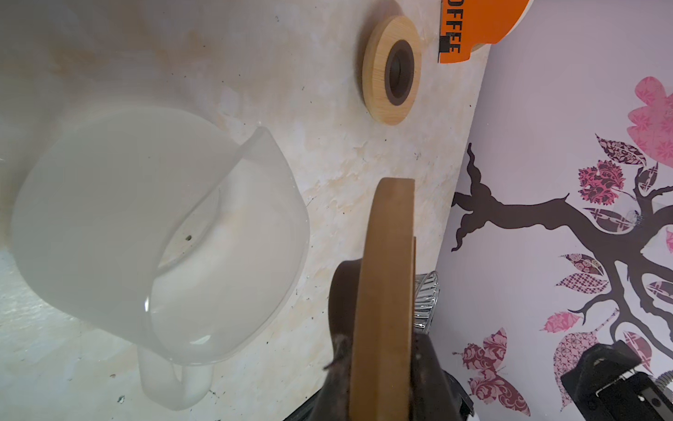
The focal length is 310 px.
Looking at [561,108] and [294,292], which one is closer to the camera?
[294,292]

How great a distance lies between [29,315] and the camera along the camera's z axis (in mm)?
165

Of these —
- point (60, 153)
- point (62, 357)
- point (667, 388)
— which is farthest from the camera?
point (667, 388)

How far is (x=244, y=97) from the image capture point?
210mm

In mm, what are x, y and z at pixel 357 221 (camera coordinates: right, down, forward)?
(28, 11, 372)

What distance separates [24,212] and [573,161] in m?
0.777

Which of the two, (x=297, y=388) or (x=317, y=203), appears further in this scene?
(x=297, y=388)

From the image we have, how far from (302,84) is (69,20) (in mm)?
136

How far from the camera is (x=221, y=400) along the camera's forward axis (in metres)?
0.280

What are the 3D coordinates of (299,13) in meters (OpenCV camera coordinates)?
(-0.026, -0.134, 0.220)

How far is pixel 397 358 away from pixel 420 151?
1.403 feet

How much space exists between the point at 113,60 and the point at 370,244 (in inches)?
6.04

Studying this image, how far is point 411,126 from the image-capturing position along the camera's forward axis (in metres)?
0.413

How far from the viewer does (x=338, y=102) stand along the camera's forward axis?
0.926 feet

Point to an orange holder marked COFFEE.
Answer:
(483, 7)

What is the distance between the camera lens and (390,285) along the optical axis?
0.072m

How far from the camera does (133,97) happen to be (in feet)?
0.542

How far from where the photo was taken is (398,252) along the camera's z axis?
0.075m
